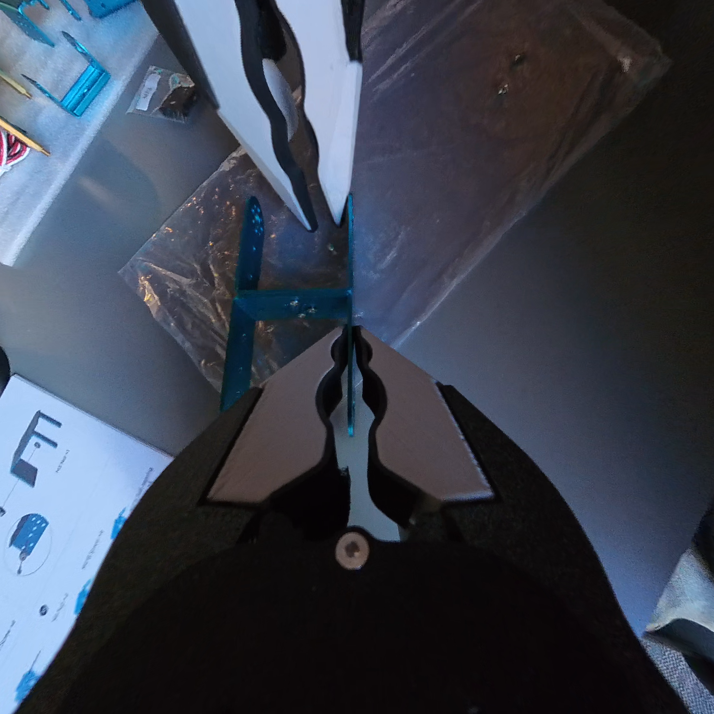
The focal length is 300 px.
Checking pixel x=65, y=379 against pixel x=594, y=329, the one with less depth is pixel x=594, y=329.
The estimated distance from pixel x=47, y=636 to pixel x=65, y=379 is 14.3 centimeters.
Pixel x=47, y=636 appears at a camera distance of 16.3 centimeters.
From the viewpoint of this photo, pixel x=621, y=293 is 14.5 centimeters away.
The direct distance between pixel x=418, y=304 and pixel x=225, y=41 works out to 13.6 centimeters.
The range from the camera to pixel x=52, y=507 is 18.0 centimeters.
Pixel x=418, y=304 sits 16.3 centimeters from the camera.
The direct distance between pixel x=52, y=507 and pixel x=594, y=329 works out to 31.7 centimeters.
